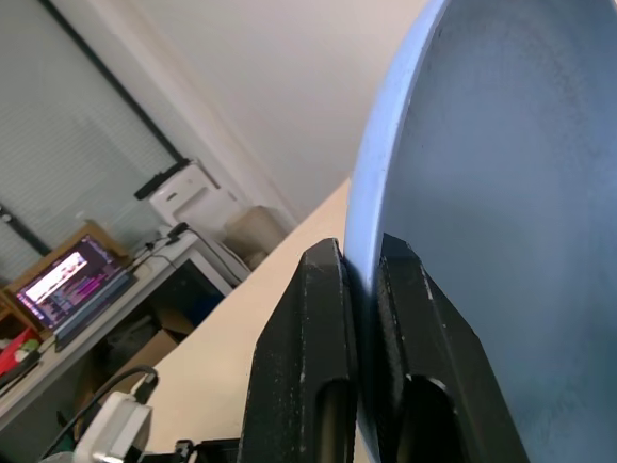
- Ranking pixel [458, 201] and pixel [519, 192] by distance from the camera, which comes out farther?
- The farther one is pixel [519, 192].
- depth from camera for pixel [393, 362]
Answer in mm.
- Pixel [393, 362] sits about 64 millimeters away.
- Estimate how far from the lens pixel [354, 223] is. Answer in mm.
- I'd say 80 millimeters.
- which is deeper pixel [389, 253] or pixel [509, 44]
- Pixel [509, 44], by depth.
